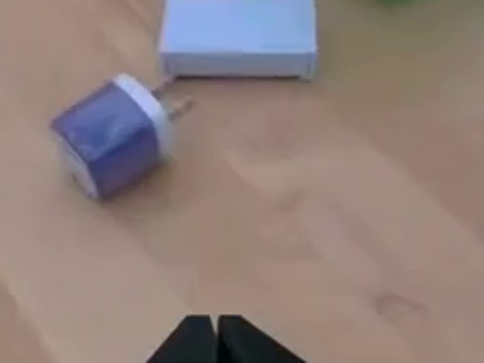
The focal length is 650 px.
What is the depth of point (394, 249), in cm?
22.4
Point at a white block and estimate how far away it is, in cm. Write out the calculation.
Location: (236, 35)
Opposite edges: (160, 36), (315, 36)
Span in pixels = 315 - 160 = 155 px
Physical span ≈ 6.2 cm
Depth = focal length * physical span / span in pixels = 650 * 6.2 / 155 = 26.0 cm
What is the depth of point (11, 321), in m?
0.224
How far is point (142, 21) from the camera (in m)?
0.295
